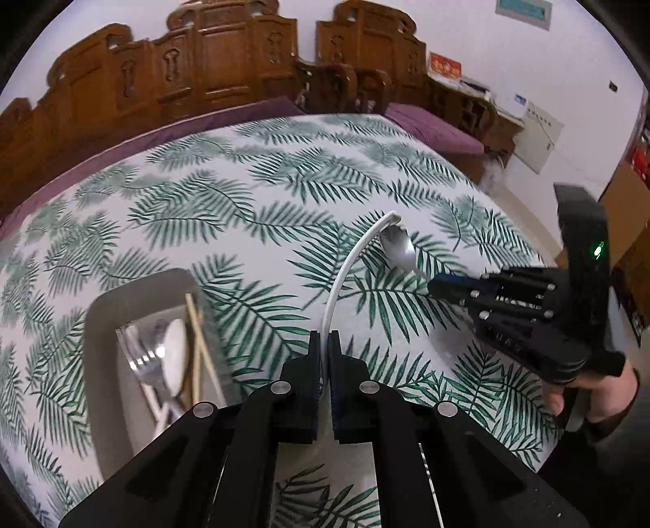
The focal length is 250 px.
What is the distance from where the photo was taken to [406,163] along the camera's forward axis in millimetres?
433

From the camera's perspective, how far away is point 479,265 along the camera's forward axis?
0.291 m

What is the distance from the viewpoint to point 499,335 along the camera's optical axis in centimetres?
13.3

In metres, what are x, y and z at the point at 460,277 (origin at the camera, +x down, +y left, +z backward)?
(0.001, -0.119, -0.197)

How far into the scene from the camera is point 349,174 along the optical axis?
38.1 centimetres

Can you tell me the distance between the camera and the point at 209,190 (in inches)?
12.96

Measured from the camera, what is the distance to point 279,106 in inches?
35.13

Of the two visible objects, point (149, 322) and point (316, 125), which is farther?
point (316, 125)

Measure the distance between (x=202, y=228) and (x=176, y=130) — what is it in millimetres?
836

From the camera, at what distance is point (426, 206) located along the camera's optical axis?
352mm

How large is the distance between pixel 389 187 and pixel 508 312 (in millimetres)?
288

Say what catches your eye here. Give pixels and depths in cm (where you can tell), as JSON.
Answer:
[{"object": "white spatula", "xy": [346, 263]}, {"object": "counter", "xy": [243, 227], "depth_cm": 28.9}, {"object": "spoon", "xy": [172, 356], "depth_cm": 17.2}]

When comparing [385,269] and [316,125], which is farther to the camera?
[316,125]

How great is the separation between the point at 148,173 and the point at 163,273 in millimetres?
335

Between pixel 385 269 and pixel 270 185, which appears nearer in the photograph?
pixel 385 269

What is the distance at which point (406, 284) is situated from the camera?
26.0 cm

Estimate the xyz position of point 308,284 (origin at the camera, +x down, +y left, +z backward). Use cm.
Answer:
(0.8, 1.6, -24.9)

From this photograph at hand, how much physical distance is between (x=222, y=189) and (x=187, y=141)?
256 millimetres
